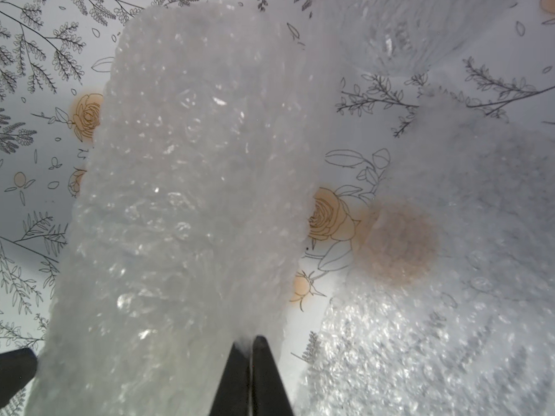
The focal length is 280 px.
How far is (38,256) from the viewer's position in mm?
166

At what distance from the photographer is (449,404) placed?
0.505 ft

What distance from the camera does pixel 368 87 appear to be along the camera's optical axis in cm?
15.0

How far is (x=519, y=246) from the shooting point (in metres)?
0.148

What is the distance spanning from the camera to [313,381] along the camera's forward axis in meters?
0.158

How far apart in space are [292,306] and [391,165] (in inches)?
3.41

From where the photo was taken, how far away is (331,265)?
0.155 m

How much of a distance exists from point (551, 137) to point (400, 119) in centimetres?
6.7

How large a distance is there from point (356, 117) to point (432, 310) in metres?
0.098

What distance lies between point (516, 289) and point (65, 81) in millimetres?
271

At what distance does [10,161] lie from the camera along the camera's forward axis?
165 millimetres

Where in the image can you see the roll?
[189, 180]

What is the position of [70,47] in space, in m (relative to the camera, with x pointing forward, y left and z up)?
(0.159, 0.131, 0.095)

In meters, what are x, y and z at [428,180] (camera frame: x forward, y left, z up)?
(0.150, -0.074, 0.014)

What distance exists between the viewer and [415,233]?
0.497 feet
